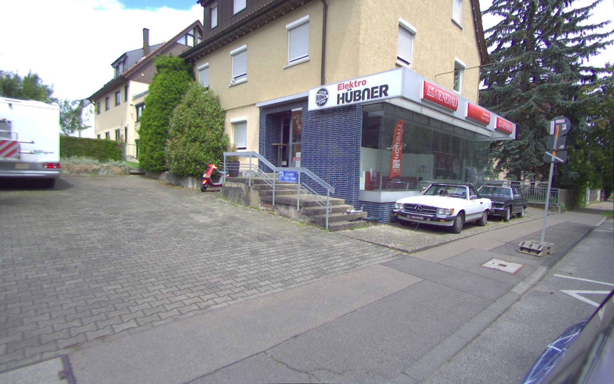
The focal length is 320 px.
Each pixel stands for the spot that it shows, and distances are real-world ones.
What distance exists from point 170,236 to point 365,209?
18.6 ft

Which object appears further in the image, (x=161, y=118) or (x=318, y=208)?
(x=161, y=118)

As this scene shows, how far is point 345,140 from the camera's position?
9760 millimetres

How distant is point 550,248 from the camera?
21.9ft

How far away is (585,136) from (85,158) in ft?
95.4

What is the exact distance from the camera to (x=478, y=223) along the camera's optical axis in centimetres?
926

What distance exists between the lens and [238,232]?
6.86m

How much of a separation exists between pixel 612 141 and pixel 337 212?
20579 mm

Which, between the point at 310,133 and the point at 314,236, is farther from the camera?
the point at 310,133

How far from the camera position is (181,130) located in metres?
14.1

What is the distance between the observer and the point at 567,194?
1897 cm

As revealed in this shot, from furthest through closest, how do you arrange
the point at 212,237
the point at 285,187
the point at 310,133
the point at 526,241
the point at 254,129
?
the point at 254,129 → the point at 310,133 → the point at 285,187 → the point at 526,241 → the point at 212,237

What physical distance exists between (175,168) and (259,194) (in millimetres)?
5611

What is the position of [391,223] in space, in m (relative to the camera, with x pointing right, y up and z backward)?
(2.65, -1.01, -9.45)

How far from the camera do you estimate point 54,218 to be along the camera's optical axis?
6.77 metres

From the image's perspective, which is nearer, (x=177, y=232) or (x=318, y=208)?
(x=177, y=232)

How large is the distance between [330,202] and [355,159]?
2293 millimetres

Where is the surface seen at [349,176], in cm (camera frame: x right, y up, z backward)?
(141, 35, -966)

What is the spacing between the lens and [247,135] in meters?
13.6

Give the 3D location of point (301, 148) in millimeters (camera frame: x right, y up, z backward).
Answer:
(-51, 1371, -11255)

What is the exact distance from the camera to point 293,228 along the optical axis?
756 centimetres

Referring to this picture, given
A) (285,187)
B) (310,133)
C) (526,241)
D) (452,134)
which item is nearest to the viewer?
(526,241)

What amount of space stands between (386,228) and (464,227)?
2744mm
